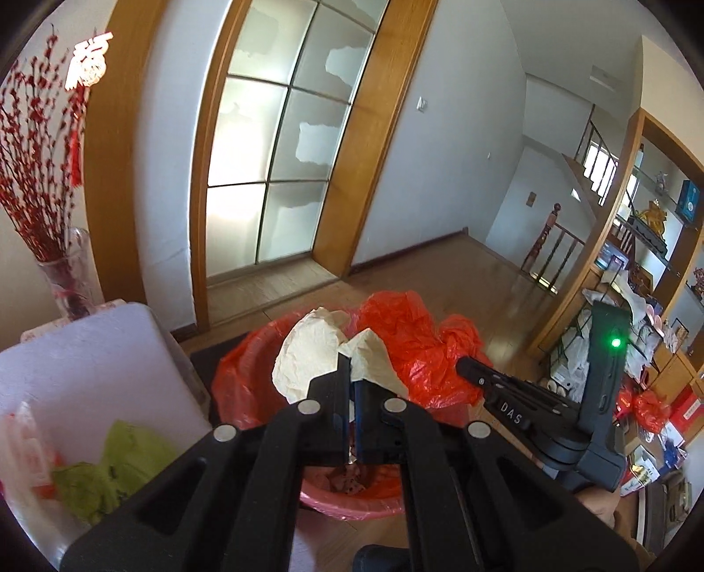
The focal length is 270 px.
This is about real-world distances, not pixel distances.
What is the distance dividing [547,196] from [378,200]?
408.2 cm

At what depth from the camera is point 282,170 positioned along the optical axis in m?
1.304

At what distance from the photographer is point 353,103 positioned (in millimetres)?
1317

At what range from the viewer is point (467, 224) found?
357.2 centimetres

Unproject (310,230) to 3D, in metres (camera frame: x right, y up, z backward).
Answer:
(-0.264, 0.377, -1.752)

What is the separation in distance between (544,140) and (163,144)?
5238mm

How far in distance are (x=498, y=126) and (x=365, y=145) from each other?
7.734 ft

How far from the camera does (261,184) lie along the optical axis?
1.255m

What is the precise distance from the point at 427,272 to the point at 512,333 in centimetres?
91.5

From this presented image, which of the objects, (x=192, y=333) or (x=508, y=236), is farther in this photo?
(x=508, y=236)

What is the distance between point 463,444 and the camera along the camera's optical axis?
62mm

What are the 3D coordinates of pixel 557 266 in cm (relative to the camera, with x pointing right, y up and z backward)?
(306.5, 31.6, -313.7)

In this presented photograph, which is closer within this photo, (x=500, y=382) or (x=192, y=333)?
(x=500, y=382)

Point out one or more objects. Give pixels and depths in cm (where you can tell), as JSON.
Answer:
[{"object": "red bag", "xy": [413, 342], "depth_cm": 26.5}, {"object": "red basket", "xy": [246, 386], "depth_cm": 24.7}, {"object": "green crumpled wad", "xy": [110, 466]}]

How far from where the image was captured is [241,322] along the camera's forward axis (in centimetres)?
124.3

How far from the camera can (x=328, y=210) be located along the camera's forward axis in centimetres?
167.0

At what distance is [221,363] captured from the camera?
26.9 centimetres
